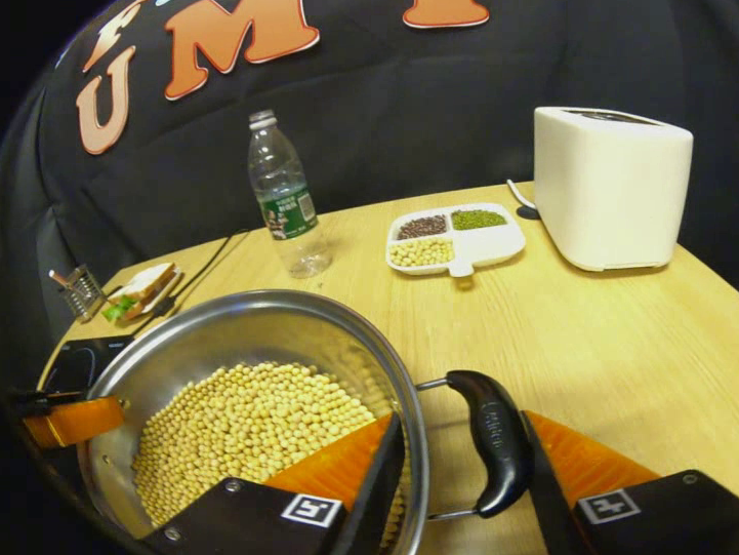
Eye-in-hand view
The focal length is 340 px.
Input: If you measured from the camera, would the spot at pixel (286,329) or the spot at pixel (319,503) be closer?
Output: the spot at pixel (319,503)
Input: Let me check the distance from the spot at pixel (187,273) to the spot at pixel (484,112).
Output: 0.634 metres
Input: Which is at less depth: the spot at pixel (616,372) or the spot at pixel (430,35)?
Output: the spot at pixel (616,372)
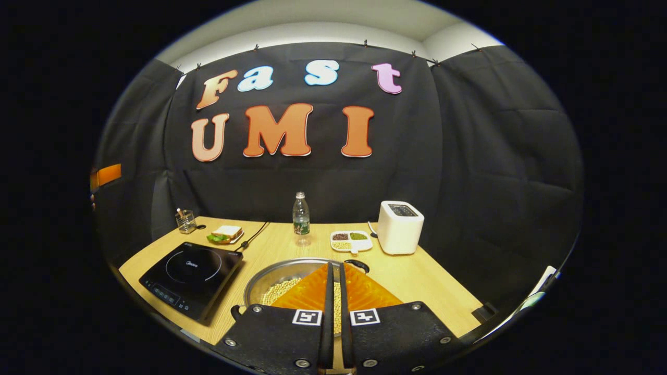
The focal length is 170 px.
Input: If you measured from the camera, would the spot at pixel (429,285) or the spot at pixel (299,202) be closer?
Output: the spot at pixel (429,285)
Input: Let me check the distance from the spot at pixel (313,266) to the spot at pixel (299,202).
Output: 0.247 metres
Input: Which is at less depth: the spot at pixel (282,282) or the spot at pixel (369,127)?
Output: the spot at pixel (282,282)
